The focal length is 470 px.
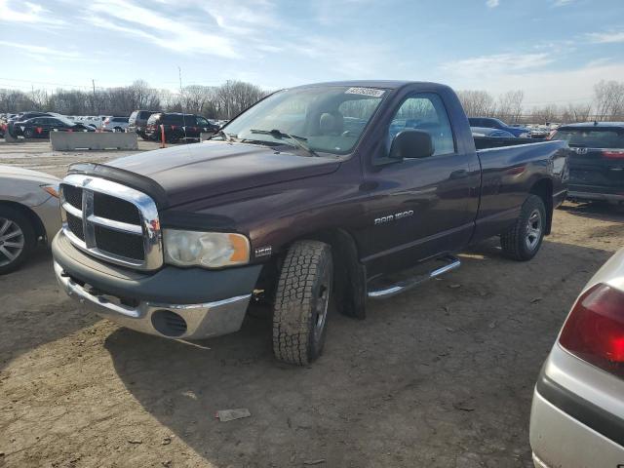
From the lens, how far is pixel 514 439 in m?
2.51

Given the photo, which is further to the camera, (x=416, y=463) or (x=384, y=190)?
(x=384, y=190)

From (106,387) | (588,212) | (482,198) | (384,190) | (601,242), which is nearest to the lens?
(106,387)

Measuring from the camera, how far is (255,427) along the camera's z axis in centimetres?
255

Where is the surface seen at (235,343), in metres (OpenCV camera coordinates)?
(-0.56, 0.81, 3.46)

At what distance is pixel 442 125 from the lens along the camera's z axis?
4258 millimetres

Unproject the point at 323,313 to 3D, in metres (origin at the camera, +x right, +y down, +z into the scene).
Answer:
(0.08, 0.54, 3.18)

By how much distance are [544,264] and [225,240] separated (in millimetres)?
4487

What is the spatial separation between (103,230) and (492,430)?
8.28ft

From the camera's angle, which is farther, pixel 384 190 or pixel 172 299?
pixel 384 190

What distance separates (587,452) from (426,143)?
91.1 inches

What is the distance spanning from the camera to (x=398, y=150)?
344 centimetres

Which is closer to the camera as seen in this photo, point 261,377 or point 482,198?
point 261,377

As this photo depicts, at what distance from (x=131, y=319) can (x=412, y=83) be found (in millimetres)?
2930

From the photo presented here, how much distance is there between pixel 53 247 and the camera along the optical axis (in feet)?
10.9

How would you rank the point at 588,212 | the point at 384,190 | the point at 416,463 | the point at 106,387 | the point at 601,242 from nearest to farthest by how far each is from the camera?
the point at 416,463 < the point at 106,387 < the point at 384,190 < the point at 601,242 < the point at 588,212

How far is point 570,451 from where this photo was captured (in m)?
1.58

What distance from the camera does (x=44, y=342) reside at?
3.41 m

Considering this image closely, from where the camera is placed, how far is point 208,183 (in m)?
2.71

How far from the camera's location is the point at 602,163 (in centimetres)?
857

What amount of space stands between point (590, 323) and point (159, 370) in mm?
2496

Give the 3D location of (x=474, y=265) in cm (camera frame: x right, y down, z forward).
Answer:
(190, 37, 552)

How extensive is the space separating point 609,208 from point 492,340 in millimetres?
7837
